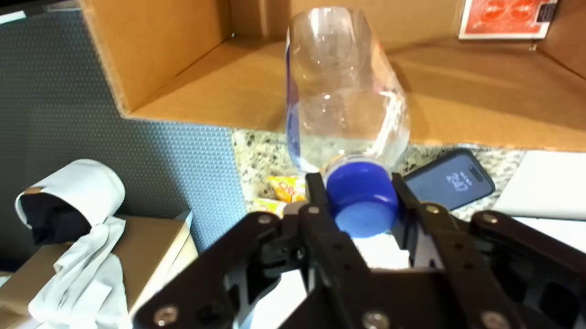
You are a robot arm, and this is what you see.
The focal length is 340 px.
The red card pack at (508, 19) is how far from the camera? around 0.368 m
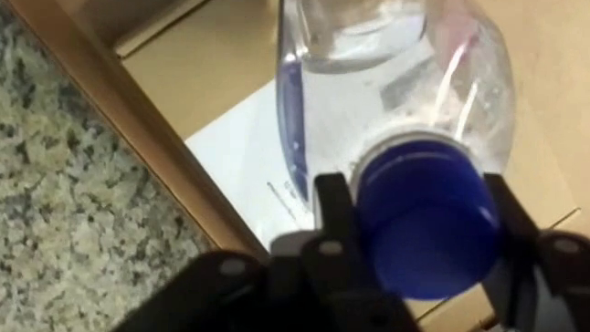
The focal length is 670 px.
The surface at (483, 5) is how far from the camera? around 0.355 m
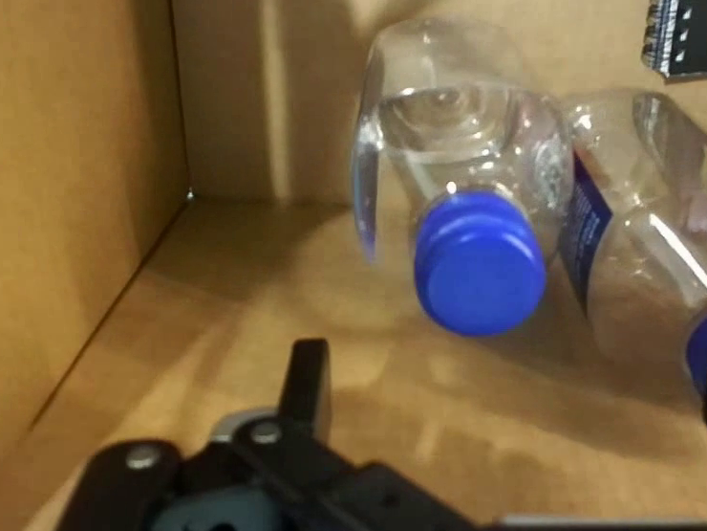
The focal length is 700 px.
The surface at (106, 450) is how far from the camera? around 0.110 m
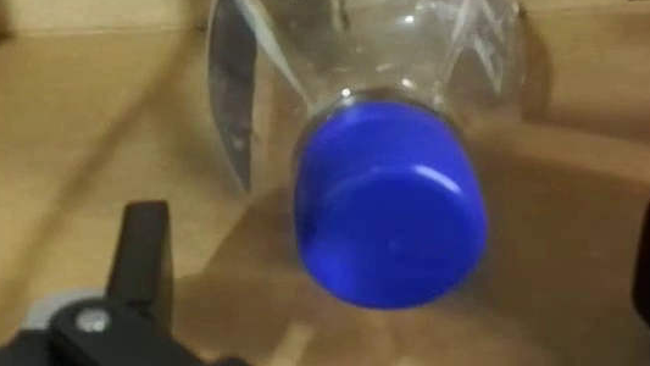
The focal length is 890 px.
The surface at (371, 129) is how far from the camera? around 0.142 m
